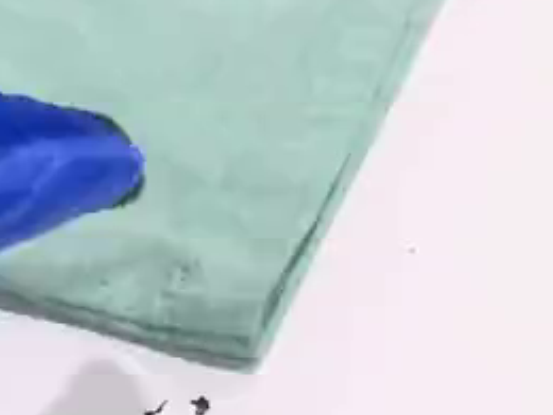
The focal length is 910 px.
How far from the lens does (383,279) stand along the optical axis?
0.165 m

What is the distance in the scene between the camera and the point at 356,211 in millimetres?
177

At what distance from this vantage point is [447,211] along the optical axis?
178 millimetres

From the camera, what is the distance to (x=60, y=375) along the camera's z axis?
0.485ft

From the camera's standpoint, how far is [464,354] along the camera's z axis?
0.155 metres

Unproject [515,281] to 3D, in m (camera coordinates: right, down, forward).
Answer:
(0.042, 0.014, 0.166)

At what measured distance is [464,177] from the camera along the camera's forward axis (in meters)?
0.185

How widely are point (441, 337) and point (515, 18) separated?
4.32 inches

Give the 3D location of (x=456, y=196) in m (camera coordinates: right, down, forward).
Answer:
(0.035, -0.003, 0.181)

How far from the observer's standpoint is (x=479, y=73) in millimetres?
212

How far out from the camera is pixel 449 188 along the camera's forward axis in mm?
183

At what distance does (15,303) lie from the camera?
15.9cm

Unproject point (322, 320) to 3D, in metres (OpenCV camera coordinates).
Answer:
(0.008, 0.021, 0.158)
